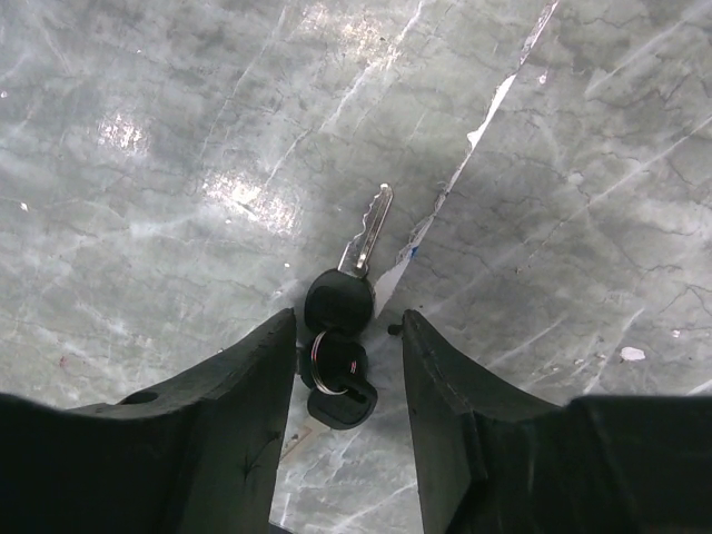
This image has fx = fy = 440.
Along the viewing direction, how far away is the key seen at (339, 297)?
approx. 14.5 cm

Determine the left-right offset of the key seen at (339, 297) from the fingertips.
left: 0.3 cm

